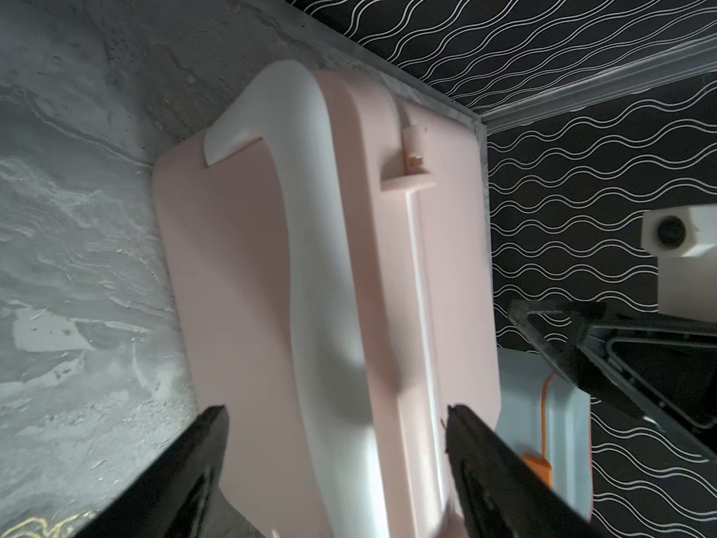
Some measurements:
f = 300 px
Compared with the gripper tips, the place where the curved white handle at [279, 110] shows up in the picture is higher.
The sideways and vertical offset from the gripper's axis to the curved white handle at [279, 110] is 0.019m left and 0.083m up.
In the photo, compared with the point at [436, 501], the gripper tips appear higher.
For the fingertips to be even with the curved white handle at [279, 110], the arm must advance 0.043m.
